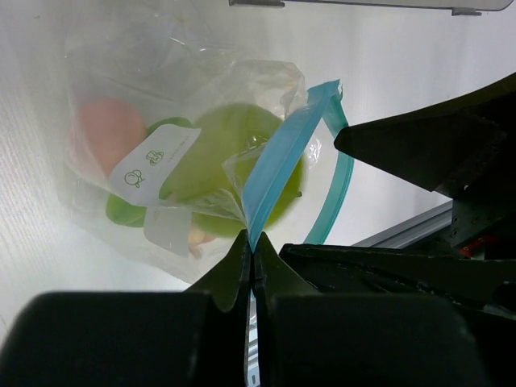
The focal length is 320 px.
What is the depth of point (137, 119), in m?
0.255
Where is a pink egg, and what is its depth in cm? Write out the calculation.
Position in the image: (114, 128)
Endpoints: (88, 145), (139, 114)
Size in the image = √((139 − 88)² + (145 − 114)²) = 60 px
Actual size ≈ 4.7 cm
Depth = focal length × actual size / size in the image = 320 × 4.7 / 60 = 25.1 cm
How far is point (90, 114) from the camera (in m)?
0.239
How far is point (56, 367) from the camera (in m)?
0.030
